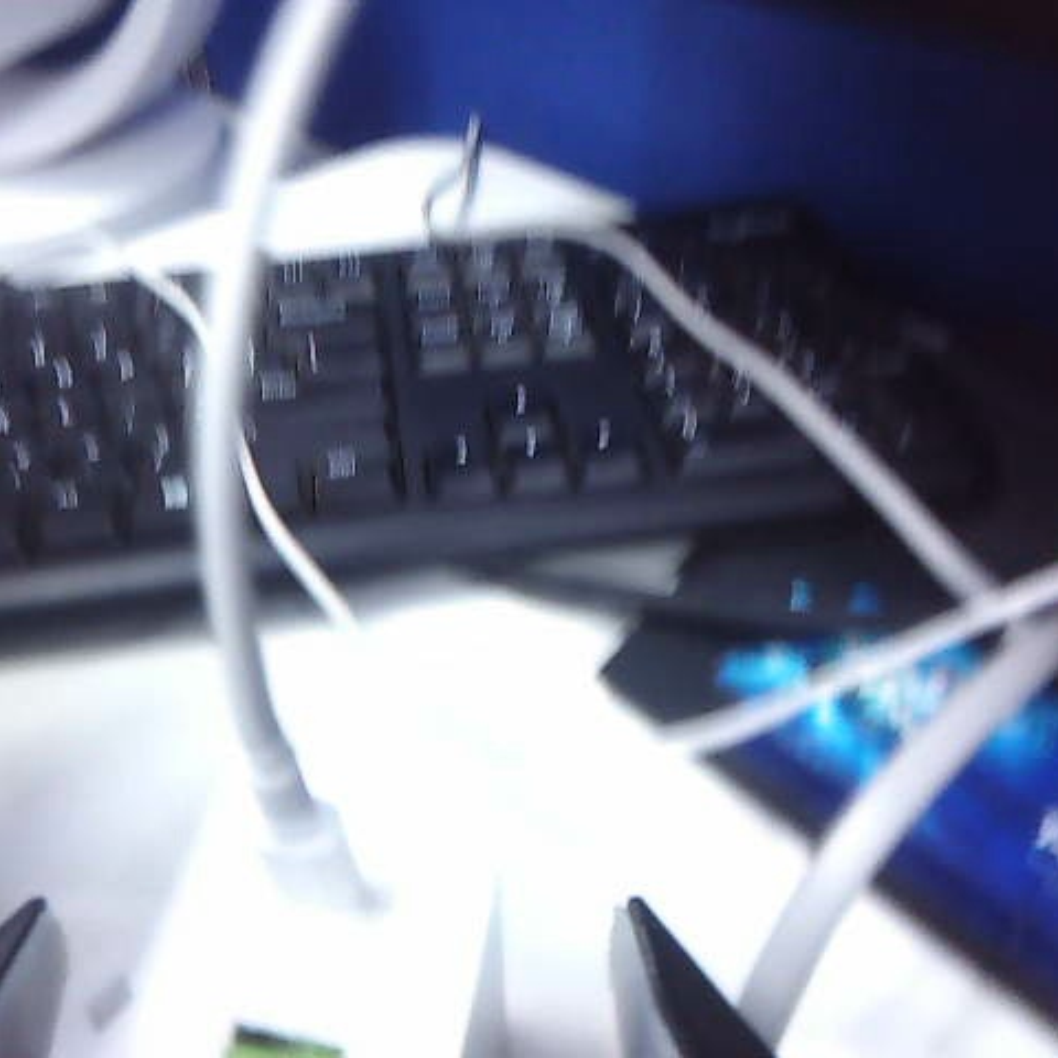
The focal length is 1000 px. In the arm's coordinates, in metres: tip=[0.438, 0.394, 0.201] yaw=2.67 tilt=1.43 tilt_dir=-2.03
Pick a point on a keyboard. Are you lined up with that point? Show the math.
Keyboard: pixel (267, 422)
Spot straight below the gripper: (350, 980)
Gap right in the image ≈ -0.044 m
Gap up in the image ≈ 0.183 m
Image right, in the arm's axes = (cos(yaw), sin(yaw)) = (cos(2.67), sin(2.67)) = (-0.891, 0.454)
Image up, in the arm's axes = (-sin(yaw), cos(yaw)) = (-0.454, -0.891)
Move = gap right × image right + gap up × image up = -0.044 × (-0.891, 0.454) + 0.183 × (-0.454, -0.891) = (-0.044, -0.183) m
Target = tip + move = (0.438, 0.394) + (-0.044, -0.183) = (0.394, 0.211) m
Distance to move = √((-0.044)² + (-0.183)²) = 0.188 m
Lined up (within 0.02 m)? 0.188 ≥ 0.02, so no
